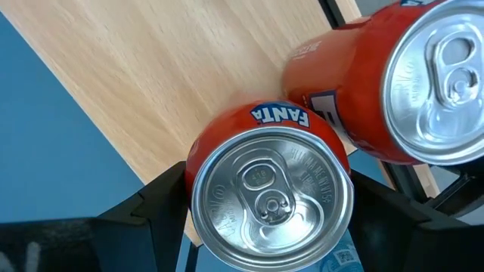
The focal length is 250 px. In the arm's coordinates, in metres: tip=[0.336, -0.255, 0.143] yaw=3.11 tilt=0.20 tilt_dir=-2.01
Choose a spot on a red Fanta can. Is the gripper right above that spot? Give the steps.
Red Fanta can: at (271, 200)
Spot straight below the gripper: (268, 178)
Offset right in the picture ~ -0.003 m
Offset up in the picture ~ 0.003 m
Picture right, in the arm's axes = (cos(yaw), sin(yaw)) = (cos(3.11), sin(3.11)) = (-1.000, 0.032)
Picture up, in the arm's axes = (-sin(yaw), cos(yaw)) = (-0.032, -1.000)
Move = offset right * picture right + offset up * picture up = -0.003 * (-1.000, 0.032) + 0.003 * (-0.032, -1.000) = (0.003, -0.003) m
Target = tip + move = (0.336, -0.255) + (0.003, -0.003) = (0.339, -0.258) m
Length of the move = sqrt(0.003**2 + (-0.003)**2) = 0.004 m
Lined up (within 0.02 m)? 0.004 < 0.02, so yes
